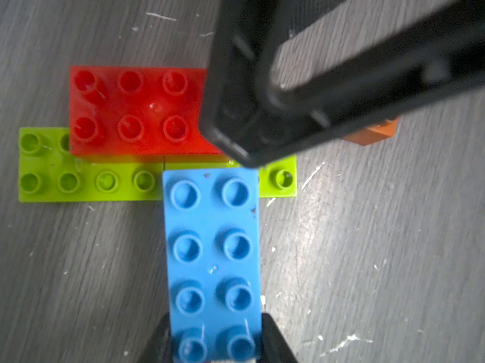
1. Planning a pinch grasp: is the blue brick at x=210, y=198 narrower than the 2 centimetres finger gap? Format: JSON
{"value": false}
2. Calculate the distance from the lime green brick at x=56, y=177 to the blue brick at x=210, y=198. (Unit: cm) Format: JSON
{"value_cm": 7.3}
